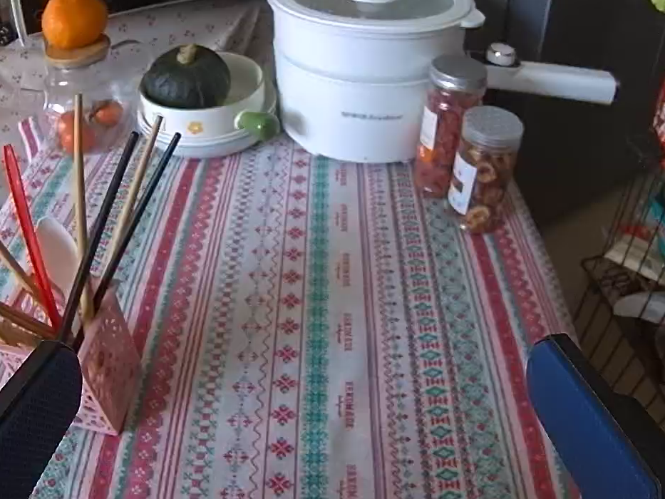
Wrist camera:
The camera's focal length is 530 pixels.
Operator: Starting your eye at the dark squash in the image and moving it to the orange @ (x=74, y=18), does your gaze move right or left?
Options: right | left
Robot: left
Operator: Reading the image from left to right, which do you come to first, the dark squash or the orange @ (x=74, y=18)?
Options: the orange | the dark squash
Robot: the orange
